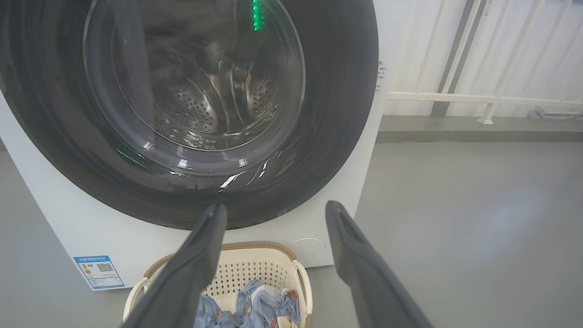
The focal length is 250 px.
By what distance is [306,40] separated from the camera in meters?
0.316

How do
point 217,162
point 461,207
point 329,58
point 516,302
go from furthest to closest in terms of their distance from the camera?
point 461,207
point 516,302
point 217,162
point 329,58

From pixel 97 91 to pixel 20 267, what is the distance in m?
0.554

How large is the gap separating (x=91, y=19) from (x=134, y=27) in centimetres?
4.6

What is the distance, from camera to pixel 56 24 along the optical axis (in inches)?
10.37

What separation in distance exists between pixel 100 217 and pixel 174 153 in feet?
0.552

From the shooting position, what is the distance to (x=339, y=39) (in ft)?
0.991

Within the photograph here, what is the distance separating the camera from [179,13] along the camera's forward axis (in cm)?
31.4

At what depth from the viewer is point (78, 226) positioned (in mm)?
412

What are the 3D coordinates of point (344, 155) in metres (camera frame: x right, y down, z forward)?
(0.076, -0.013, 0.376)

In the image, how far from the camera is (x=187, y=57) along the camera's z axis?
0.352 meters

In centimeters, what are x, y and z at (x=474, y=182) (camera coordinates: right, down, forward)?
(70.4, 7.3, 100.4)

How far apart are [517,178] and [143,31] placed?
1338mm

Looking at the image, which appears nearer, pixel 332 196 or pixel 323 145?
pixel 323 145

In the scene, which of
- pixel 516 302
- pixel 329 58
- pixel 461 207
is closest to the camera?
pixel 329 58

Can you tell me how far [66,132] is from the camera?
312 millimetres

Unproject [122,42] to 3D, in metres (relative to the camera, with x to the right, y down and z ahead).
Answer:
(-0.217, -0.156, 0.314)

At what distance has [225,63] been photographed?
14.38 inches

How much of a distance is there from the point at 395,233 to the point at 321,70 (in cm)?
57.7

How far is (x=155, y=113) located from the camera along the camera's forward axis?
37.9cm

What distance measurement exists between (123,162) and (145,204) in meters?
0.071

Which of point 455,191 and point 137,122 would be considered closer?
point 137,122

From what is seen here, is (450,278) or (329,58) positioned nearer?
(329,58)
